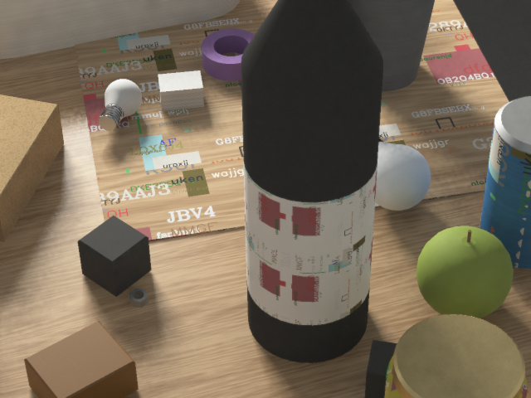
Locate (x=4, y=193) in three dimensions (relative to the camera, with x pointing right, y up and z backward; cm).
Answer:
(-20.1, 0.4, -101.9)

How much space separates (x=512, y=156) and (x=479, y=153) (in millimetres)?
168

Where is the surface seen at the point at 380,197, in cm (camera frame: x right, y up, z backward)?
(9.0, 0.1, -103.2)

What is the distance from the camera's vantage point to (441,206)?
106.2 centimetres

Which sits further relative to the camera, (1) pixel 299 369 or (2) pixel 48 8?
(2) pixel 48 8

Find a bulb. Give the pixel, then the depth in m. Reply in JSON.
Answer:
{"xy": [401, 177], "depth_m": 1.021}

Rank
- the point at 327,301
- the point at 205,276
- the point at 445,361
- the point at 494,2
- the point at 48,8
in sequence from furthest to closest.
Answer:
1. the point at 494,2
2. the point at 48,8
3. the point at 205,276
4. the point at 327,301
5. the point at 445,361

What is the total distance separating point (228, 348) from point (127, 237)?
11.4 cm

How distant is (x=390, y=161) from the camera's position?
102.5cm

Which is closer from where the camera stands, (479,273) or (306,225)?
(306,225)

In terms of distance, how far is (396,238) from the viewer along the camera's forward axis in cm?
103.6

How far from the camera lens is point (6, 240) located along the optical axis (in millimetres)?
1038

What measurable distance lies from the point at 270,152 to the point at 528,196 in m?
0.23

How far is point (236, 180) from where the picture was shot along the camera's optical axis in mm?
1086

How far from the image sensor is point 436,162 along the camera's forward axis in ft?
3.61

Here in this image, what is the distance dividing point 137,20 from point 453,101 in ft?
1.00

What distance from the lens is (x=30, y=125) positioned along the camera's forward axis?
1.07 metres

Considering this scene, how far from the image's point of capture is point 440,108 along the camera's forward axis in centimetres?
115.3
